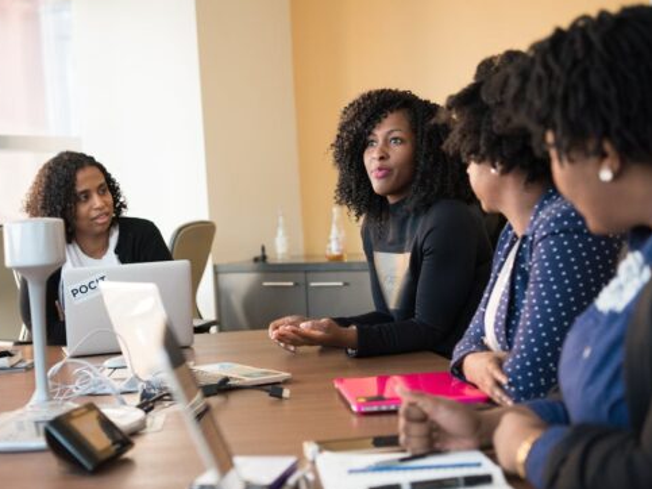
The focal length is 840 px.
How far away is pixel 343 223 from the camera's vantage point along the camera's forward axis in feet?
16.2

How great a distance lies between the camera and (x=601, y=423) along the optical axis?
1.09 m

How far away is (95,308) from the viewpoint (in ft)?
7.38

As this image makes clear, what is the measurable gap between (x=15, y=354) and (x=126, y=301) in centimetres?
96

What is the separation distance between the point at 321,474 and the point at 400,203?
140cm

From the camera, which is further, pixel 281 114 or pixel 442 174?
pixel 281 114

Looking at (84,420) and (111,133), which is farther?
(111,133)

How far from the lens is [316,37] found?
500cm

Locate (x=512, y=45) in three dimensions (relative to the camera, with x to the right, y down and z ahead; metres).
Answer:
(0.97, -1.04, 4.44)

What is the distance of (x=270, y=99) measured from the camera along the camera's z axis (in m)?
4.91

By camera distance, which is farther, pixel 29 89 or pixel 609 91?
pixel 29 89

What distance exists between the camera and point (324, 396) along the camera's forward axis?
1.72m

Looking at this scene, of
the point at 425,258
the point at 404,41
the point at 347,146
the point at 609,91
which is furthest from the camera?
the point at 404,41

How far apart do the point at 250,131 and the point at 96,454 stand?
363 cm

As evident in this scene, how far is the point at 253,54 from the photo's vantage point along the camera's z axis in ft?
15.7

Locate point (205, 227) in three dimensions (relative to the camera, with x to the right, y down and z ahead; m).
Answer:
(-0.57, -0.08, 3.95)

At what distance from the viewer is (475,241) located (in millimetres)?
2259

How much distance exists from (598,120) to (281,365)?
123cm

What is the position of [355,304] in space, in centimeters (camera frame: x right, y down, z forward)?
(15, 31, 434)

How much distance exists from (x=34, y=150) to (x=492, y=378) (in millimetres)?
3975

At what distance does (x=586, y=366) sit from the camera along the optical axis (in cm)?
113

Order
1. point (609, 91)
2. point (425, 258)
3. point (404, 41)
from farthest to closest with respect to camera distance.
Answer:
point (404, 41) > point (425, 258) > point (609, 91)

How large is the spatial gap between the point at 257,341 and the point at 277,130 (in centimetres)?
265
